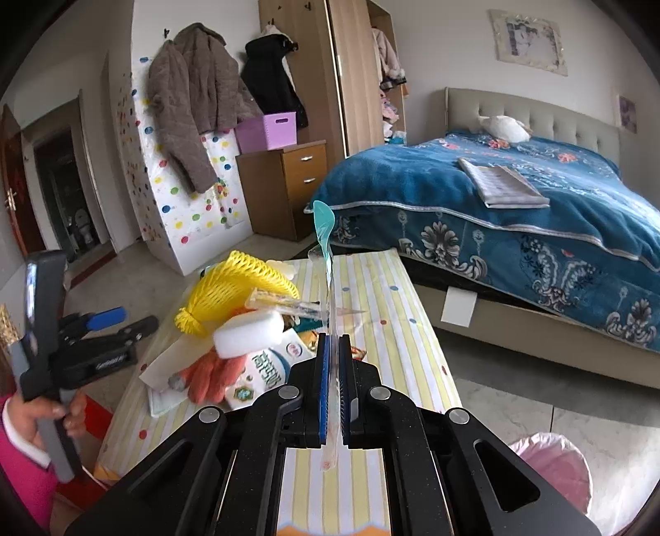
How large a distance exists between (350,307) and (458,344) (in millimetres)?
588

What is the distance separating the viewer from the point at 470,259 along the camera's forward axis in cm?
50.2

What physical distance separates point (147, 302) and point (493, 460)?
1629mm

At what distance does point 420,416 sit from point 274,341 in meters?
0.187

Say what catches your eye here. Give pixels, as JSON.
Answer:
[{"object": "clear plastic wrapper", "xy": [328, 264]}, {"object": "pink-lined bin", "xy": [553, 466]}]

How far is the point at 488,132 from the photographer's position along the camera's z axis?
1408 mm

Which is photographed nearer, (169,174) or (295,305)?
(295,305)

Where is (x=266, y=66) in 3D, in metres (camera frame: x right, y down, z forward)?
(-0.427, -1.370, 1.156)

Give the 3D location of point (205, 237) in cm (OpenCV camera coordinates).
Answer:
(-80.0, -26.8, 143.7)

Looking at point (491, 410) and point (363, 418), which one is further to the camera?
point (491, 410)

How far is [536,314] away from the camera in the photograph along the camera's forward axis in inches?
18.80

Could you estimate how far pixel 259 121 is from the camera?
1.204 m

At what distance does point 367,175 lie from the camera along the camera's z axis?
20.00 inches

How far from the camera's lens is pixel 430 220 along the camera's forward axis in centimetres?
51.2

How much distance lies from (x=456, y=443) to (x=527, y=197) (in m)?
0.488

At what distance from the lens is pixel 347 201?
0.545 m

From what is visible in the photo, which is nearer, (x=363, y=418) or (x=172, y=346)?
(x=363, y=418)

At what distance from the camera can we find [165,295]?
124.5cm
